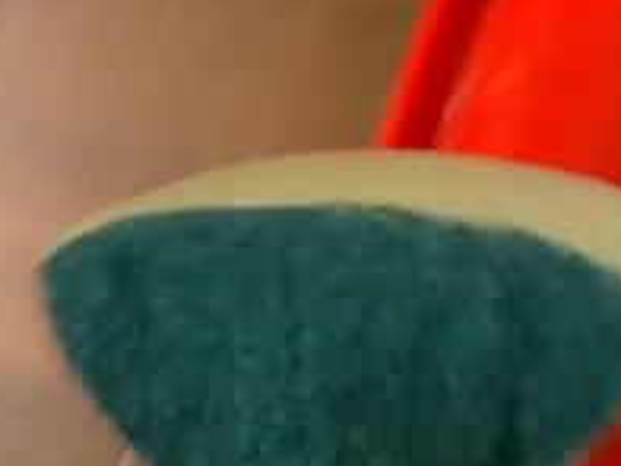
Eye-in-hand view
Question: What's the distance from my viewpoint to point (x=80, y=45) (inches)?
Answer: Point (x=80, y=45) sits about 9.4 in away.

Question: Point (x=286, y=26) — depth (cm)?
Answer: That's 24.0 cm.

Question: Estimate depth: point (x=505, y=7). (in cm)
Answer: Somewhere near 23.8 cm.

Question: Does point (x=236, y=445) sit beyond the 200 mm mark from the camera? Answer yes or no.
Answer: No.

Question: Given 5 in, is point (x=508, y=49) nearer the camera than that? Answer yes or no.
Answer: No.

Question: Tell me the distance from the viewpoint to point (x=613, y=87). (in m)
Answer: Maybe 0.236 m.

